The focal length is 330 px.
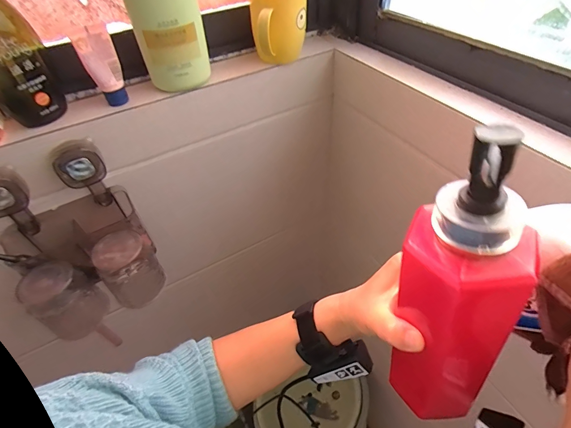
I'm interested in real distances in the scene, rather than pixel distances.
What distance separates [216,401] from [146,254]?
0.211m

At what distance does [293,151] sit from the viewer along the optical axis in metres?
0.664

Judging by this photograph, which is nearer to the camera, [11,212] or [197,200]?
[11,212]

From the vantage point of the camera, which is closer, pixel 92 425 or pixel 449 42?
pixel 92 425

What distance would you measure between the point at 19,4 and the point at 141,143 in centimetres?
20.1

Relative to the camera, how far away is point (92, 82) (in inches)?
18.47

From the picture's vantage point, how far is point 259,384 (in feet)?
1.181

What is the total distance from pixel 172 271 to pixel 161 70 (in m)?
0.398

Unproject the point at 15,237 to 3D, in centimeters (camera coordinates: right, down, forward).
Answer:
(-37.1, 3.2, 45.8)

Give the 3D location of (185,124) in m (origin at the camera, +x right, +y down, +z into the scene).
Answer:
(-0.152, -0.136, 0.504)

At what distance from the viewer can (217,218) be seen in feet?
2.226

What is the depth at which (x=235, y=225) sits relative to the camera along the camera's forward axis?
0.711 m

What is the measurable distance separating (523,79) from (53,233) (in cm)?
64.2

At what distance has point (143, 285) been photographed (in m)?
0.466

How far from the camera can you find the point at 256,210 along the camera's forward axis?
0.718 metres

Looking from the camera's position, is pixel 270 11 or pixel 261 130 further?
pixel 261 130

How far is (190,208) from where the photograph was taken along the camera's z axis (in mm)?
626

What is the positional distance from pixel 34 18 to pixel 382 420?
4.718 feet

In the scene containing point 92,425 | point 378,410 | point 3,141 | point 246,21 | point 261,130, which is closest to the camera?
point 92,425

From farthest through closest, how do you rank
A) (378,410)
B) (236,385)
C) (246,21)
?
(378,410) → (246,21) → (236,385)

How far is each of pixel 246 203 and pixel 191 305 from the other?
0.261 metres

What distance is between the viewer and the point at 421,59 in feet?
1.540

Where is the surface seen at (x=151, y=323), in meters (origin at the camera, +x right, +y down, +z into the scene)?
(-0.284, 0.231, 0.701)
